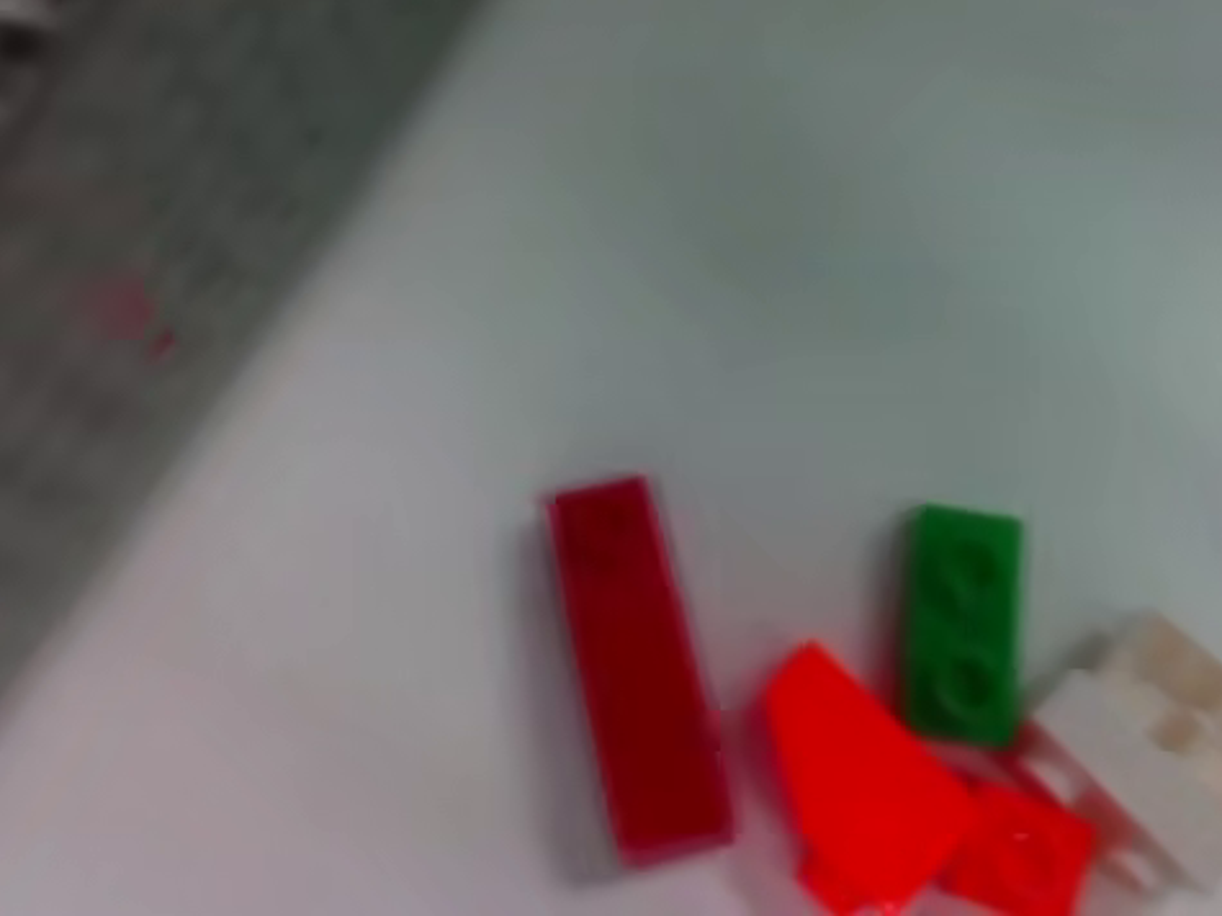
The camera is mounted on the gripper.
Input: Estimate the physical length of the dark red block at x=634, y=698 from the picture.
Output: 1.9 inches or so.
Input: The dark red block at x=634, y=698: how wide?
Output: About 0.6 inches across.
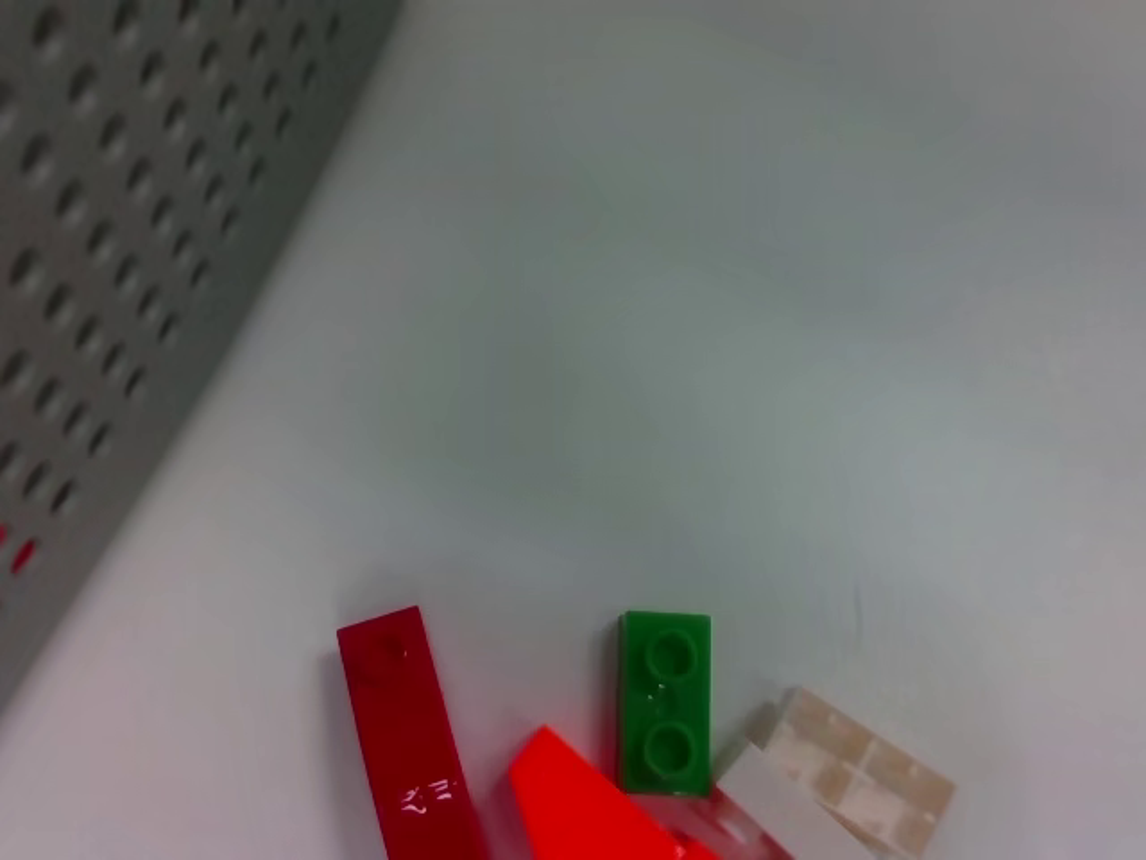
Input: Estimate the physical length of the green plate at x=667, y=699 from the picture.
Output: 1.2 inches or so.
Input: The green plate at x=667, y=699: how wide?
Output: About 0.6 inches across.
